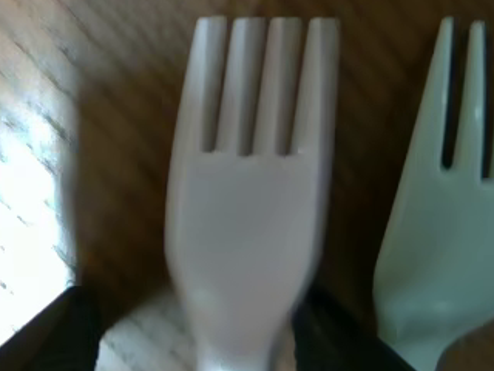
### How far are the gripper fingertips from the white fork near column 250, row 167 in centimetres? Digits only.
3.4

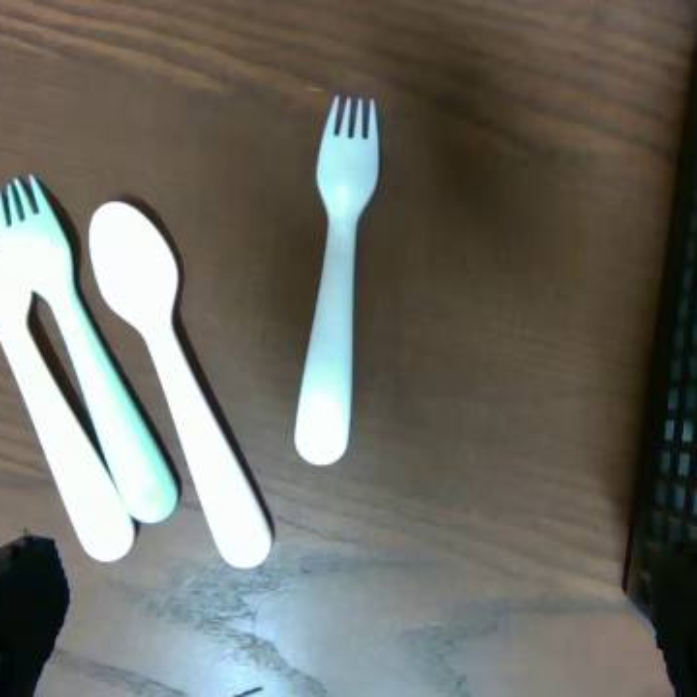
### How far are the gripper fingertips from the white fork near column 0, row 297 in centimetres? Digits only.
22.8

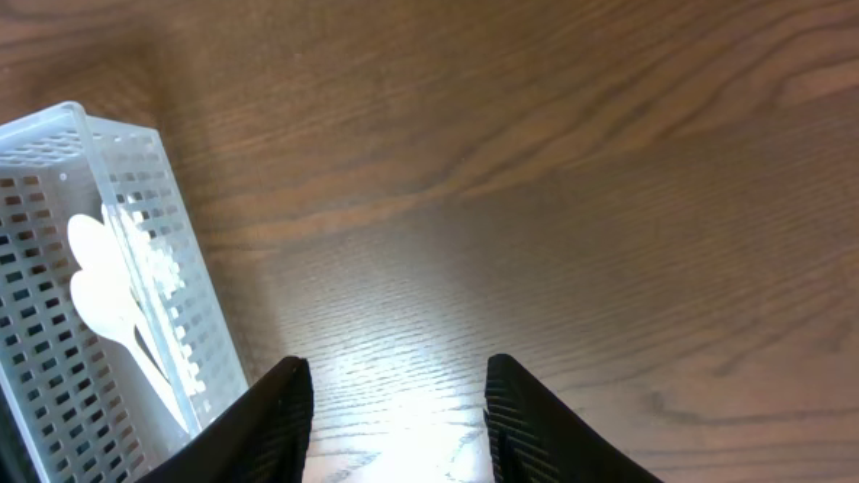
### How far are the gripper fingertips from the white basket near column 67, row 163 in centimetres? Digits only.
37.6

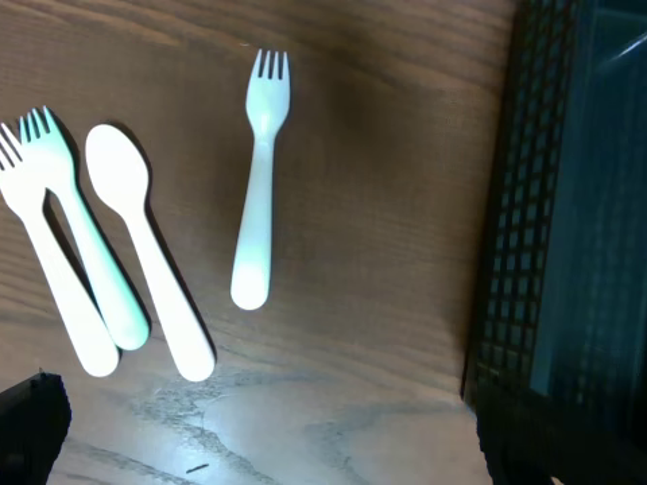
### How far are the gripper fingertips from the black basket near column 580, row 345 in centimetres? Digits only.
25.1

